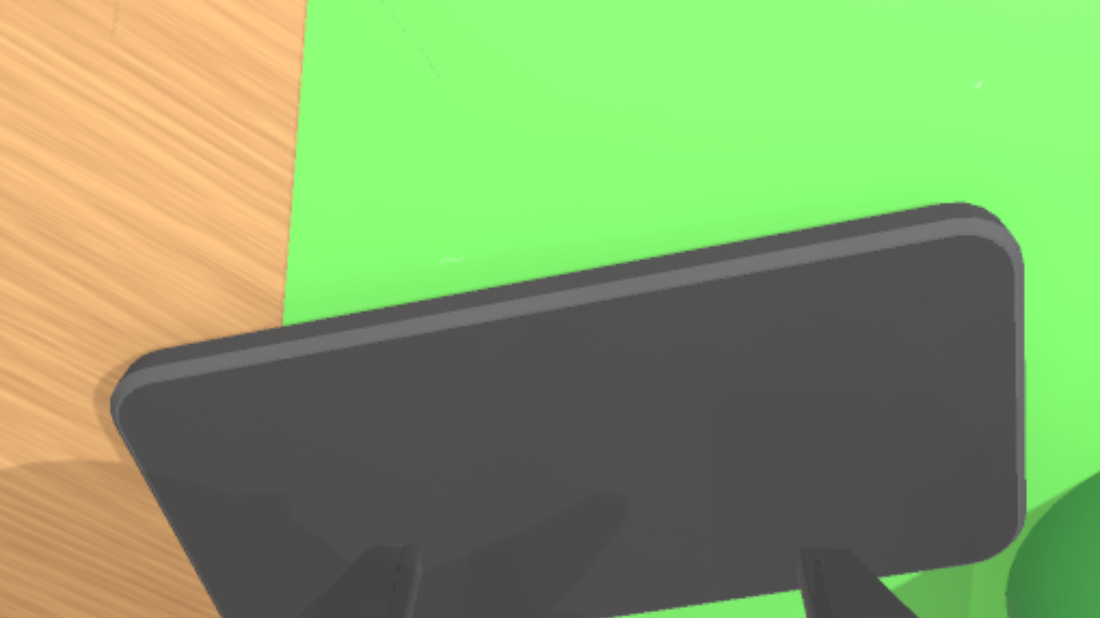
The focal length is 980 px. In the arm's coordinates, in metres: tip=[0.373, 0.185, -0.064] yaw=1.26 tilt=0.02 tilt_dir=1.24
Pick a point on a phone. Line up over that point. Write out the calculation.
Phone: at (608, 431)
Where the gripper would land: (605, 410)
Gap right in the picture ~ 0.001 m
Gap up in the picture ~ -0.004 m
Picture right, in the arm's axes = (cos(yaw), sin(yaw)) = (cos(1.26), sin(1.26)) = (0.306, 0.952)
Picture up, in the arm's axes = (-sin(yaw), cos(yaw)) = (-0.952, 0.306)
Move = gap right * picture right + gap up * picture up = 0.001 * (0.306, 0.952) + (-0.004) * (-0.952, 0.306) = (0.004, 0.000) m
Goal = tip + move = (0.373, 0.185) + (0.004, 0.000) = (0.377, 0.185) m
Length of the move = sqrt(0.004**2 + 0.000**2) = 0.004 m
Lined up before moving (within 0.02 m)? 0.004 < 0.02, so yes
